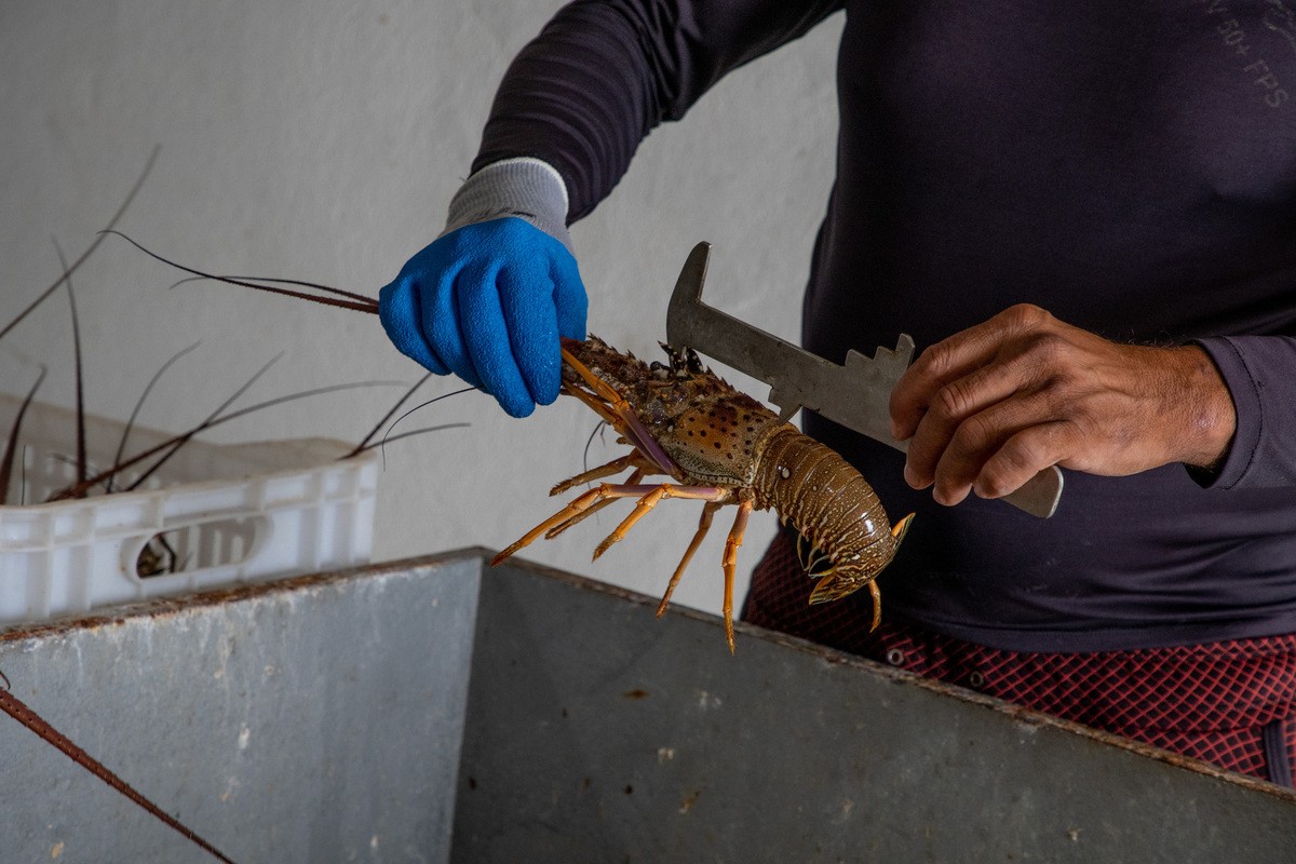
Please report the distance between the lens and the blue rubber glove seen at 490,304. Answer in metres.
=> Around 0.842m
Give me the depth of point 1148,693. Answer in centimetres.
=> Around 85.9cm
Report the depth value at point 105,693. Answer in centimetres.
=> Around 80.8cm
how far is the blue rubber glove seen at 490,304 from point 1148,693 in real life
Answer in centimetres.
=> Around 36.9cm
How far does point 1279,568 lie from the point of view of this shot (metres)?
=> Around 0.871m
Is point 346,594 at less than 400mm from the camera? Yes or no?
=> No
